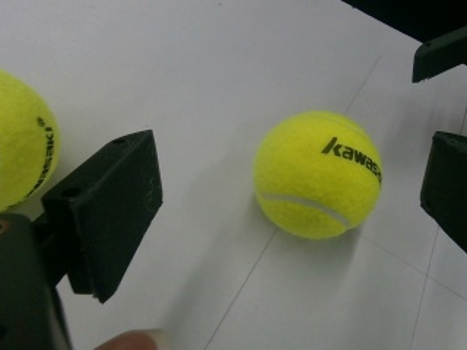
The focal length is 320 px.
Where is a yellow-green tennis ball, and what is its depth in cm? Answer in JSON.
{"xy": [10, 134], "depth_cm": 12.3}
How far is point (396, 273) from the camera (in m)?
0.188
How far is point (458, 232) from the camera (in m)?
0.086
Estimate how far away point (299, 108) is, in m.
0.241
